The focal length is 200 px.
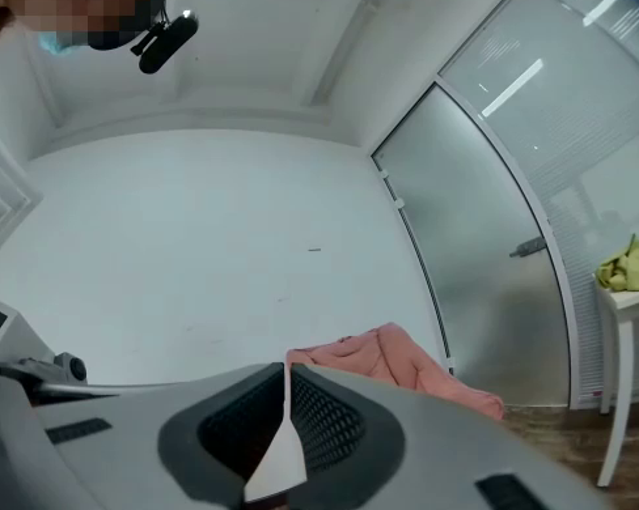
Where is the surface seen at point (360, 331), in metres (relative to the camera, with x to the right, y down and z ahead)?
(0.255, 0.455, 1.136)

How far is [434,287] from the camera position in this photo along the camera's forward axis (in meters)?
1.482

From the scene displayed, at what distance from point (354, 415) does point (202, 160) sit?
1.521 m

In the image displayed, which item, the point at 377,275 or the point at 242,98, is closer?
the point at 377,275

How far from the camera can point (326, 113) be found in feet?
7.390

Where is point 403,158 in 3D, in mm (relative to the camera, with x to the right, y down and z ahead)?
(737, -826, 1592)

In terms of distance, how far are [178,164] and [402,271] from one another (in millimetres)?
1769

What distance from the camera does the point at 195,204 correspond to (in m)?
1.010

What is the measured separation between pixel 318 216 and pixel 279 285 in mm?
570

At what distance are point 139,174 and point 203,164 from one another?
432mm

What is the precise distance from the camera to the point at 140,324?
26.02 inches

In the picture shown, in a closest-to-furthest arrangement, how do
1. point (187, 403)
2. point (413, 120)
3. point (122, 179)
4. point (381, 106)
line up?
point (187, 403)
point (122, 179)
point (413, 120)
point (381, 106)

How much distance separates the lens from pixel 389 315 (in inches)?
50.06

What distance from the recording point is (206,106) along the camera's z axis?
4.893 ft

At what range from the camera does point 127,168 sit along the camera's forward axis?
88.3 cm

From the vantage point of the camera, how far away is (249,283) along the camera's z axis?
0.981m

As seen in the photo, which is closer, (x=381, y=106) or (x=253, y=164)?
(x=253, y=164)

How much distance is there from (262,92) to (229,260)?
2.042 metres

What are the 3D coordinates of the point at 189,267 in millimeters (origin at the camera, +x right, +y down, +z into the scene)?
(-660, 57, 871)

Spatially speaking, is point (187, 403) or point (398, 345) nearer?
point (187, 403)

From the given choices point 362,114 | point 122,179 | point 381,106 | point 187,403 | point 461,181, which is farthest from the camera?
point 362,114

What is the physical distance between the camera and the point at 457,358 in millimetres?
1278

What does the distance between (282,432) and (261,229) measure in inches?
42.09
